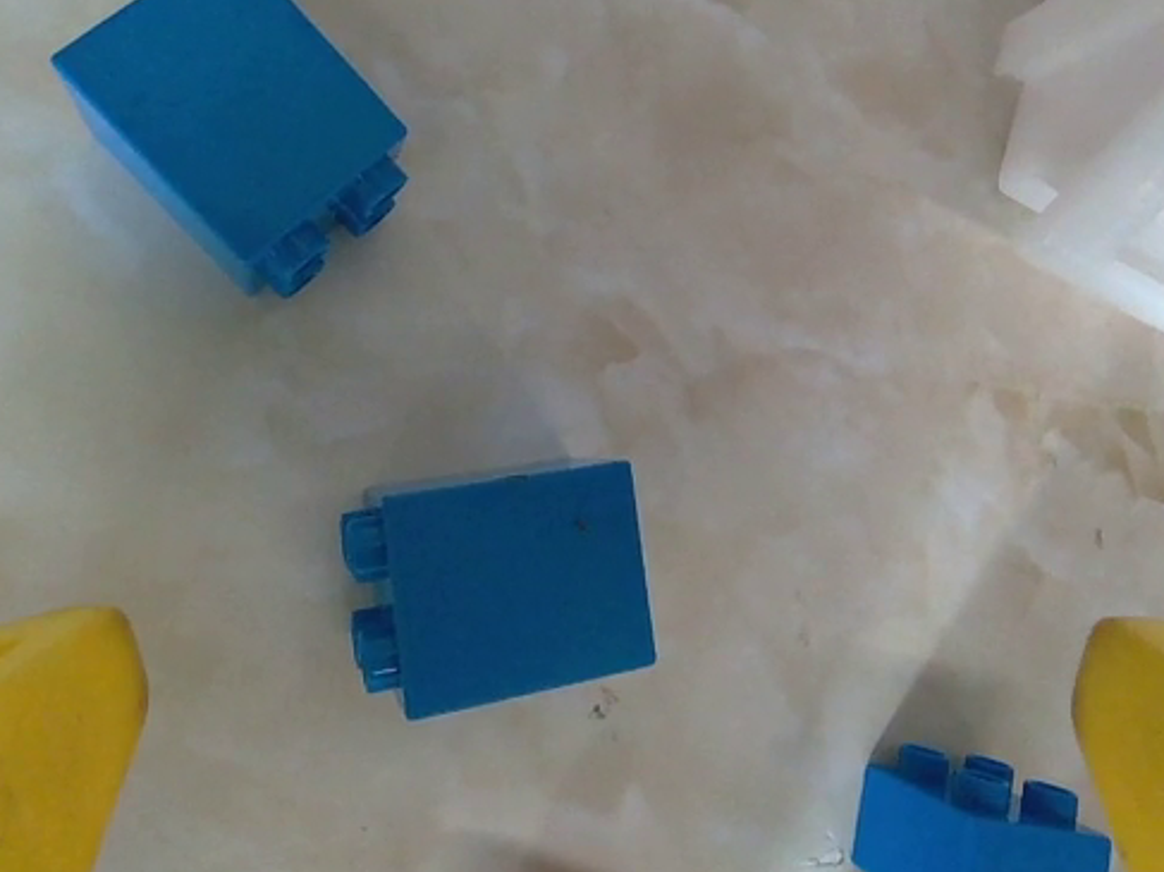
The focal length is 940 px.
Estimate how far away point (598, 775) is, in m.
0.17
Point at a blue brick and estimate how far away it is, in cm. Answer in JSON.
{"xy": [938, 823], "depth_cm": 16.8}
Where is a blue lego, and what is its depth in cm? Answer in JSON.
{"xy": [211, 84], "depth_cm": 13.3}
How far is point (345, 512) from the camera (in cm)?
16.2
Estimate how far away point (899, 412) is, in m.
0.20
